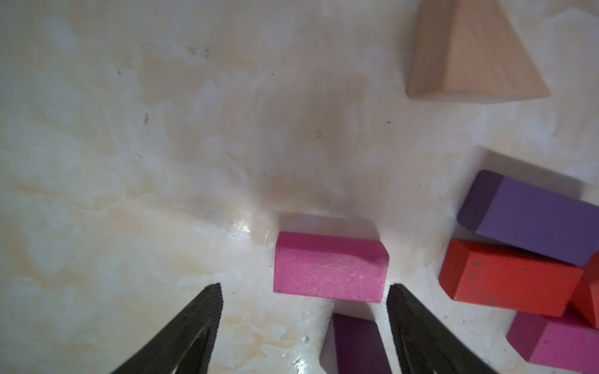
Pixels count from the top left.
1. Compute the lateral displacement of the purple block located at x=512, y=212 from the center of the fingertips. Give it in inches. No need to be exact.
right 4 inches
2. how far till the fingertips are even with the purple block located at x=512, y=212
Give it in inches. No need to be exact.
1 inch
3. What side-to-side motion aligns the claw with the red block located at x=489, y=274 (inches)? No need to be exact.
right 4 inches
4. Left of the end effector or right of it, where's the magenta block located at x=323, y=266?
right
5. what is distance of the red block located at x=489, y=274 to the camera
Give it in inches. No need to be exact.
4 inches
